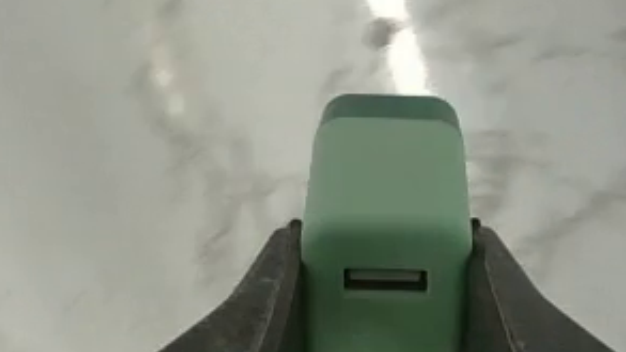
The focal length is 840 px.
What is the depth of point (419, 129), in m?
0.145
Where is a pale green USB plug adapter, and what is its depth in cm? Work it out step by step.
Pixel: (387, 208)
Edge pixels: (302, 256), (468, 256)
Span in the image = 468 − 302 = 166 px
True span ≈ 2.5 cm
Depth = focal length × true span ÷ span in the image = 840 × 2.5 ÷ 166 = 12.7 cm
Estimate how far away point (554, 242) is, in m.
0.298
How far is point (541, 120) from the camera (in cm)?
28.0
